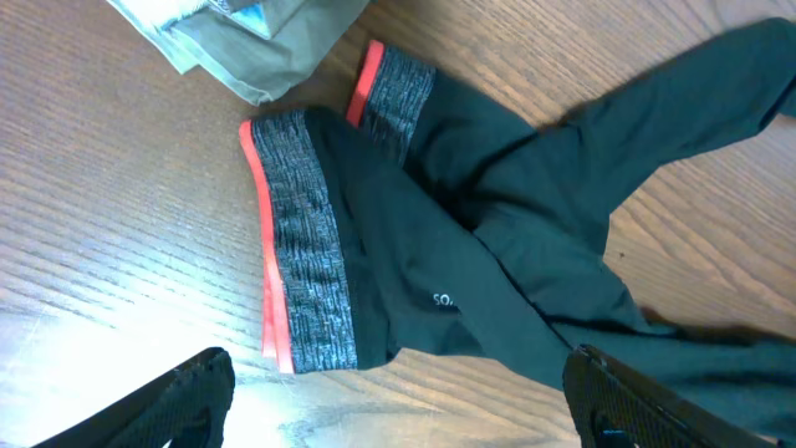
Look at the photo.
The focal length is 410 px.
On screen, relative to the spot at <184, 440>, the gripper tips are higher.
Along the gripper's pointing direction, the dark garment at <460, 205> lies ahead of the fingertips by 18.0 cm.
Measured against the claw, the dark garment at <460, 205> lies right.
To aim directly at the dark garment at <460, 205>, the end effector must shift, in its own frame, down.
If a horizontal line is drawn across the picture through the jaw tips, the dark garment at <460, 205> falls above it.
